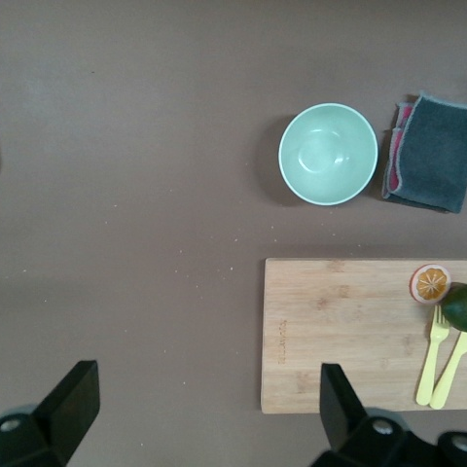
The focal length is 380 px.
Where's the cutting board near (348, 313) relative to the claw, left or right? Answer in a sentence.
The answer is right.
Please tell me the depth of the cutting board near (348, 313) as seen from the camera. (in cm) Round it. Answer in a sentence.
It's roughly 53 centimetres from the lens.
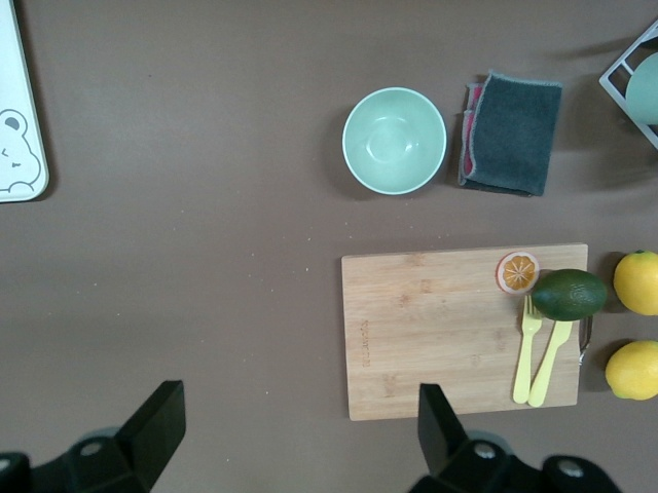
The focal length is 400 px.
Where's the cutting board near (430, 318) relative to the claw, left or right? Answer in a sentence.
The answer is right.
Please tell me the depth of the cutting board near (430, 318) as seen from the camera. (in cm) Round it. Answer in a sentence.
It's roughly 54 centimetres from the lens.
